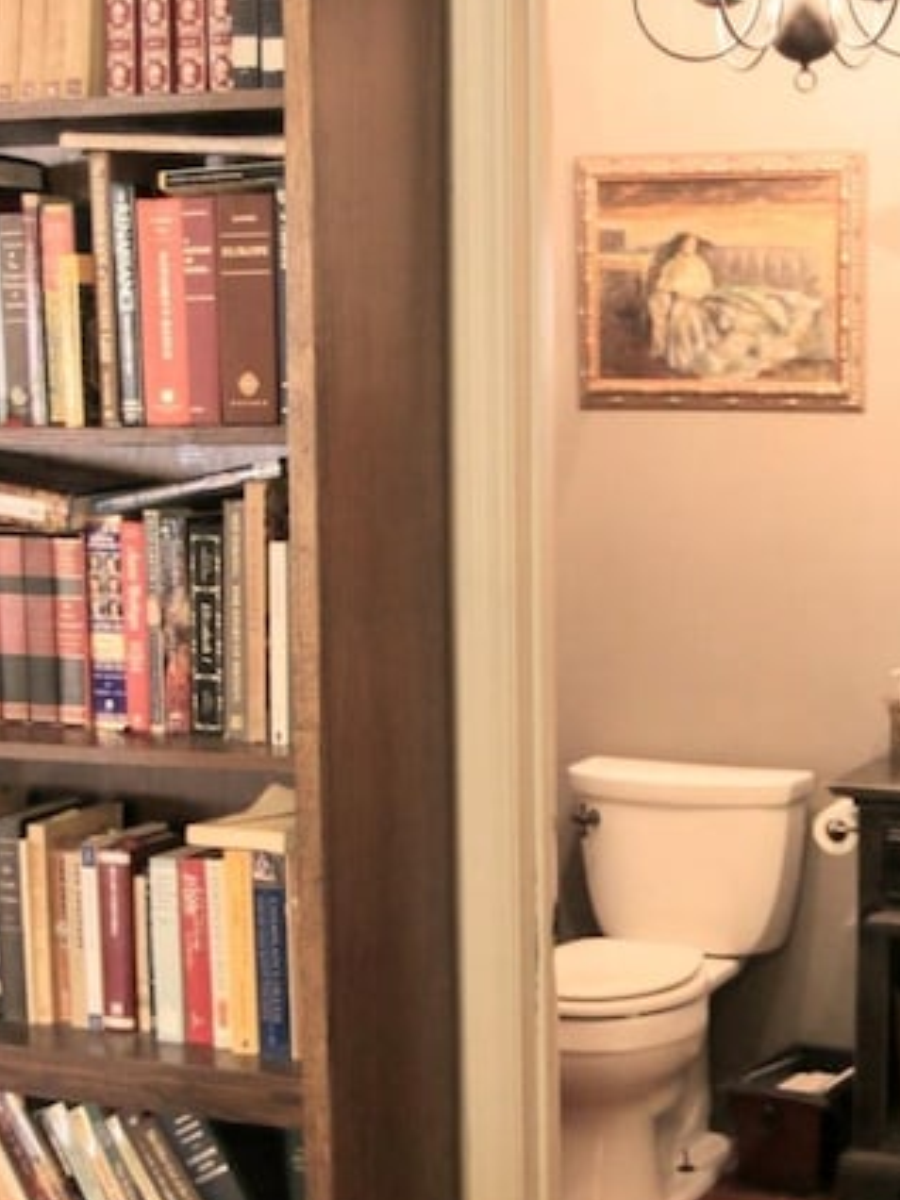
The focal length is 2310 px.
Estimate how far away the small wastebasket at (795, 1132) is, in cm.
449.6
